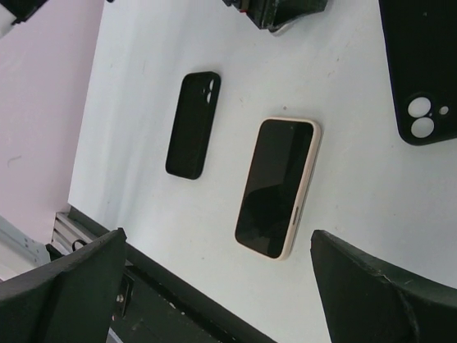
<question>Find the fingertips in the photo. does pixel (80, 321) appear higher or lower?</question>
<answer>lower</answer>
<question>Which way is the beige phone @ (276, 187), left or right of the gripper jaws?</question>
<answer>right</answer>
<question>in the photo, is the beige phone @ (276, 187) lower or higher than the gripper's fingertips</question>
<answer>higher</answer>
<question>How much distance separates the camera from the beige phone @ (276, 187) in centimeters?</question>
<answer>34.4cm</answer>
